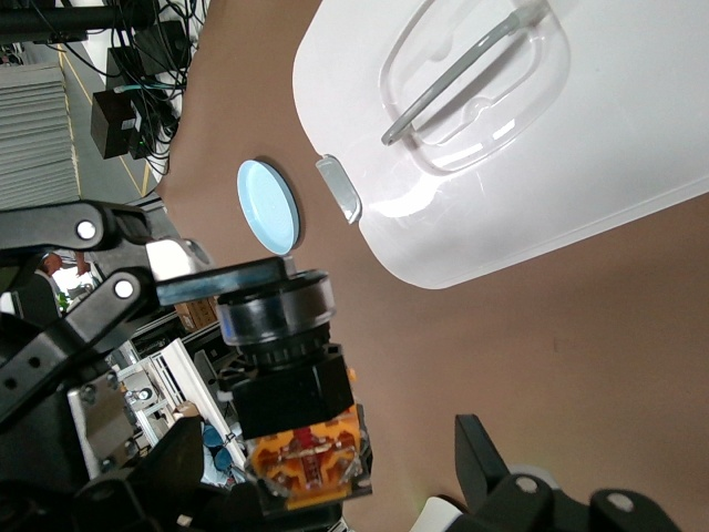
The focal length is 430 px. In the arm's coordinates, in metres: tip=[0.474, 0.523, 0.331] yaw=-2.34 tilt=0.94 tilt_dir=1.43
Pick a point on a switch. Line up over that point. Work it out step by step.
Switch: pixel (290, 381)
Spot straight below the gripper: (329, 423)
Offset right in the picture ≈ -0.010 m
Offset up in the picture ≈ 0.022 m
Picture right, in the arm's axes = (cos(yaw), sin(yaw)) = (cos(-2.34), sin(-2.34)) = (-0.696, -0.718)
Picture up, in the arm's axes = (-sin(yaw), cos(yaw)) = (0.718, -0.696)
Move = offset right × picture right + offset up × picture up = -0.010 × (-0.696, -0.718) + 0.022 × (0.718, -0.696) = (0.023, -0.008) m
New position = tip + move = (0.474, 0.523) + (0.023, -0.008) = (0.497, 0.515) m
Distance to move = √(0.023² + (-0.008)²) = 0.024 m
Lined up already (within 0.02 m)? 0.024 ≥ 0.02, so no
